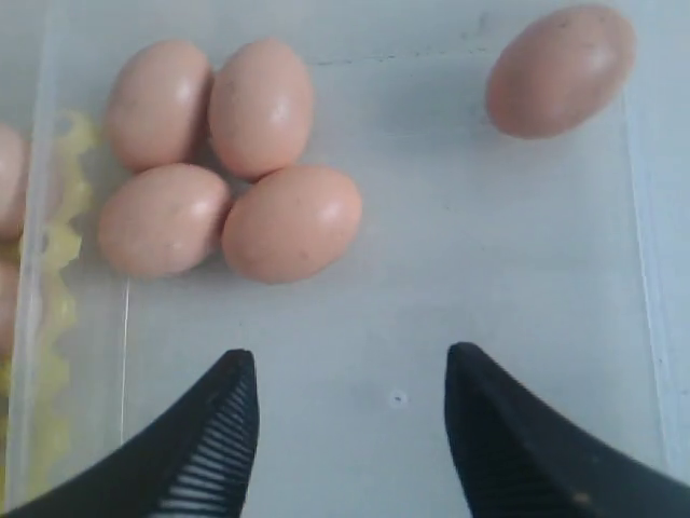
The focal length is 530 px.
For the TCP to aim directly at the brown egg seen at (564,69), the required in-plane correction is 7.7 cm right and 6.3 cm up.
The brown egg seen at (564,69) lies ahead of the gripper tips, along the gripper axis, by 9.5 cm.
